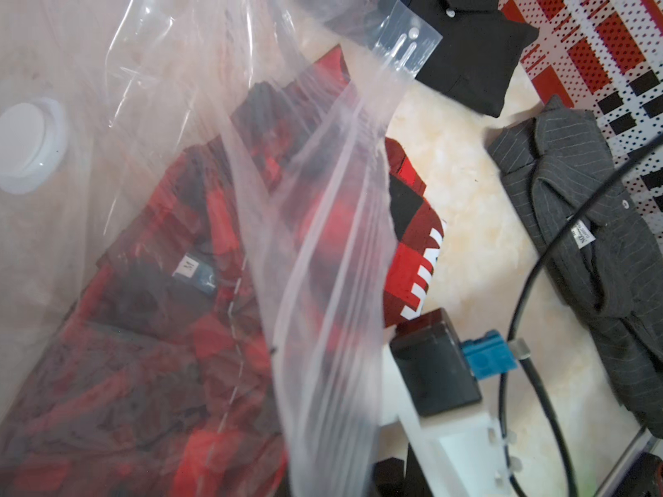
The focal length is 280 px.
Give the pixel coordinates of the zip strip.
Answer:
(330, 241)

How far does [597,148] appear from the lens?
1.171 ft

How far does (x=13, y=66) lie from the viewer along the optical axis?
18.5 cm

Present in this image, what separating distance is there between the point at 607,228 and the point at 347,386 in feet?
1.30

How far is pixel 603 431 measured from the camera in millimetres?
289

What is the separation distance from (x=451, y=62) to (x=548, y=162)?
143mm

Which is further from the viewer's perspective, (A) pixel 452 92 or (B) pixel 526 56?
(B) pixel 526 56

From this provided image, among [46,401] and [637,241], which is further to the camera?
[637,241]

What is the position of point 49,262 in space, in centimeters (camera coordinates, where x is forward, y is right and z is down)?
(17.1, -18.0, 0.8)

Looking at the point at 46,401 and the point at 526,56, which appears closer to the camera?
the point at 46,401

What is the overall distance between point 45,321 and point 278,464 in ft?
0.53

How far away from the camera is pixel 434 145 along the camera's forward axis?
0.973 feet

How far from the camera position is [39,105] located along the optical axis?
0.18m

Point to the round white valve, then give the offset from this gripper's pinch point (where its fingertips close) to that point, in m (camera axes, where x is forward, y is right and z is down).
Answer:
[25,146], offset (0.082, -0.201, -0.113)

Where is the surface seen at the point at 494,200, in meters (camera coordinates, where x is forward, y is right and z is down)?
(0.308, 0.176, -0.049)

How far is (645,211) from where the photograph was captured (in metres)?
0.40

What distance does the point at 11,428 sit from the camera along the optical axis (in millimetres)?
139

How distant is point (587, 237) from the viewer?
0.31 meters

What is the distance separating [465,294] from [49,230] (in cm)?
32.9
